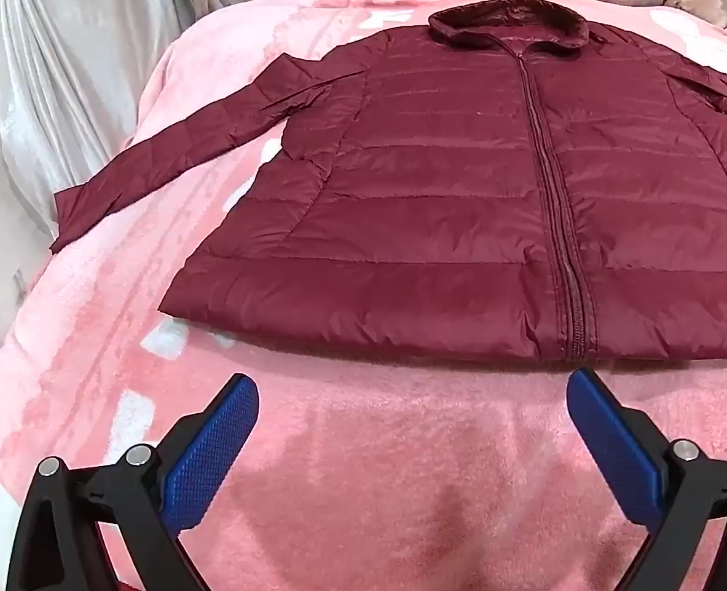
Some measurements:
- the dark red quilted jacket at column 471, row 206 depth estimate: 9 inches
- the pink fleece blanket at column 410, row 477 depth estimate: 7 inches
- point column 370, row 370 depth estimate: 8 inches
